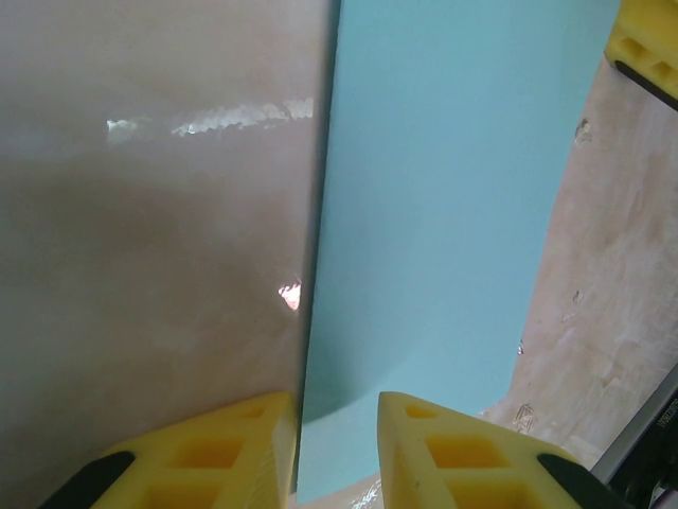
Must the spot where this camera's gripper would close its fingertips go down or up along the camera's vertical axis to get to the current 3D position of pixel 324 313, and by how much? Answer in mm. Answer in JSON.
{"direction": "up", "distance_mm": 22}

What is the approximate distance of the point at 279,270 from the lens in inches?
3.24

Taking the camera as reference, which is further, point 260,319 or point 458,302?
point 458,302

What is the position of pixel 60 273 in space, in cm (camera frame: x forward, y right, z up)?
(5.9, -3.9, -0.2)

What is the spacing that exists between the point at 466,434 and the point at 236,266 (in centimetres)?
5.0

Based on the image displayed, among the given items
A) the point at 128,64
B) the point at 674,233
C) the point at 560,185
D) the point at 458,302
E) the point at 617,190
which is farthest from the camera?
the point at 674,233

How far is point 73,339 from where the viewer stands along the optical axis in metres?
0.063

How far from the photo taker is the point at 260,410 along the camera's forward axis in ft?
0.263

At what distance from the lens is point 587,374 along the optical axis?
21.2 cm

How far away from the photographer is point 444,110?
0.100 meters

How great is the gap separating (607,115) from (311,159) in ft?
0.436

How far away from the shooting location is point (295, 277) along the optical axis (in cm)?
8.5

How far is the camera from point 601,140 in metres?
0.155

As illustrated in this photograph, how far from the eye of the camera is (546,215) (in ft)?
0.470

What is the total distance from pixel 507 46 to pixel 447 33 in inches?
0.97

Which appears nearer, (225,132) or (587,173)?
(225,132)

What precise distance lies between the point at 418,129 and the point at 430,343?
59 mm

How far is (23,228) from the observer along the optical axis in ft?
0.182

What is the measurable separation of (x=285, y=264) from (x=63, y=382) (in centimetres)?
4.2

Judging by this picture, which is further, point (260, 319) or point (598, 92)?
point (598, 92)

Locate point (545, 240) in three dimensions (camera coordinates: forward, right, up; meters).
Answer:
(0.147, 0.076, 0.006)

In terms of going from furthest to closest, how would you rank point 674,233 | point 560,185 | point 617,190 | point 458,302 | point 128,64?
point 674,233
point 617,190
point 560,185
point 458,302
point 128,64

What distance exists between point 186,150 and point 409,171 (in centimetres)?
5.2

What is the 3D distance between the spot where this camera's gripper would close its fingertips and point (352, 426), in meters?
0.017

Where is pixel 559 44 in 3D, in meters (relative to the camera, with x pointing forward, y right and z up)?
(0.122, 0.067, 0.063)

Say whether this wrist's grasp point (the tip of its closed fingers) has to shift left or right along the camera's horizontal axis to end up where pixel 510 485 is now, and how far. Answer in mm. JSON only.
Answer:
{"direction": "right", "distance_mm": 24}

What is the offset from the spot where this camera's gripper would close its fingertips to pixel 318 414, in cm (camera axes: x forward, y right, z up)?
(0.5, -0.4, -0.3)
